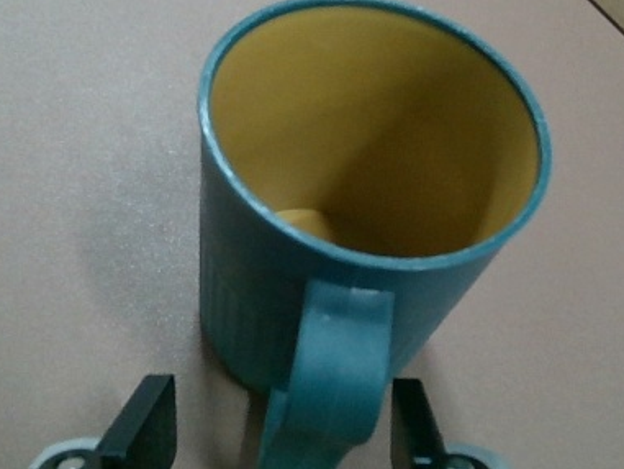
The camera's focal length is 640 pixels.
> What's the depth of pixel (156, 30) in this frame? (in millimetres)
282 mm
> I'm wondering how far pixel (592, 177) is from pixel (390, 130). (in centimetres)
12.7 cm
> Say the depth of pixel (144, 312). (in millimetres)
209 mm
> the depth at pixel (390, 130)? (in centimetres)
19.7 cm
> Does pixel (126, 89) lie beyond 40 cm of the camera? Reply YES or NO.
NO
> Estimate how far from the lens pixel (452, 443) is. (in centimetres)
19.3 cm
